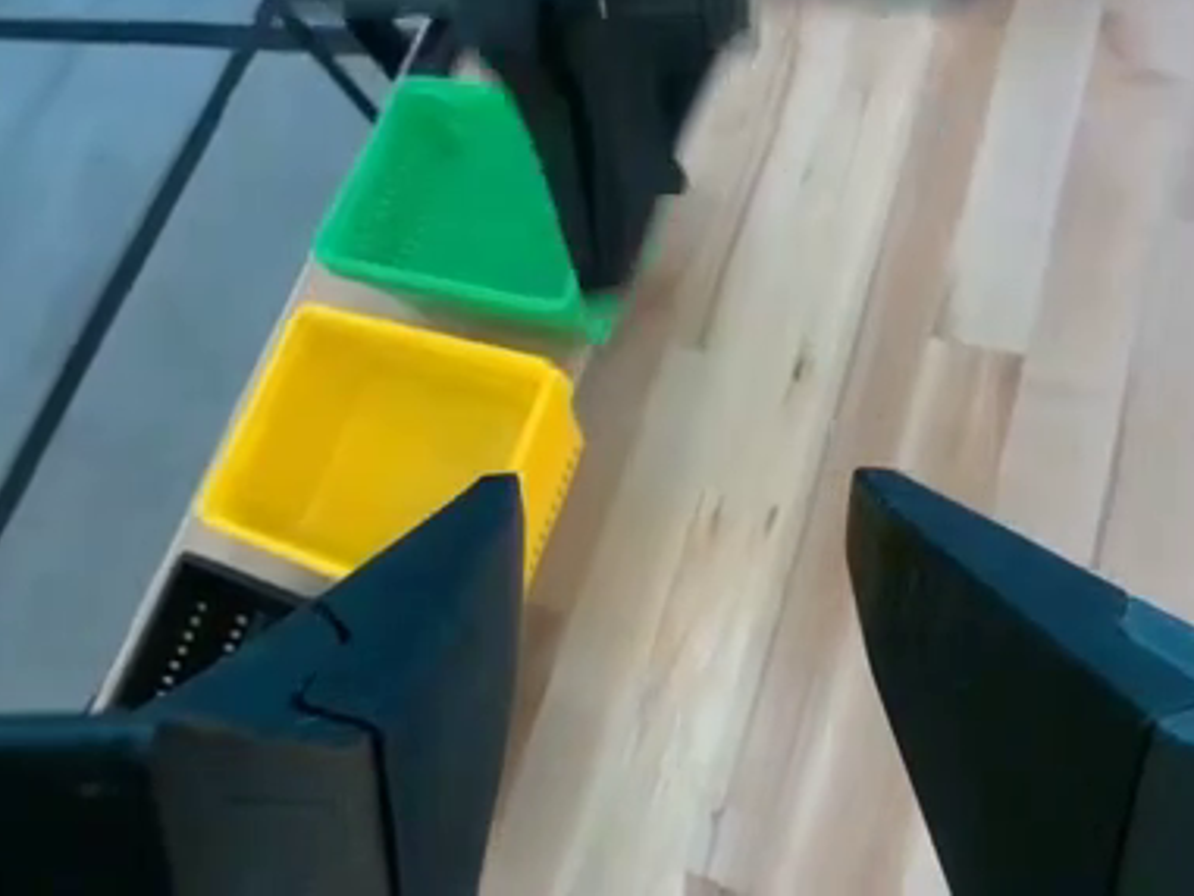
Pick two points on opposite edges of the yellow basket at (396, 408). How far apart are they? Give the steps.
Actual size: about 15.8 cm
Edges: (236, 420), (562, 498)
Apparent size = sqrt((562 - 236)^2 + (498 - 420)^2) = 335 px
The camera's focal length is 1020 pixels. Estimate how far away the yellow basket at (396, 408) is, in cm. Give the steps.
Distance = focal length * actual size / apparent size = 1020 * 15.8 / 335 = 48.1 cm
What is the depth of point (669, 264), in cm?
57.3
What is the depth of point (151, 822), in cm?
3.6
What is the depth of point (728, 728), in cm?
45.3
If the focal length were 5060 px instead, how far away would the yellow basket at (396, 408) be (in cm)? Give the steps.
Distance = focal length * actual size / apparent size = 5060 * 15.8 / 335 = 238.7 cm
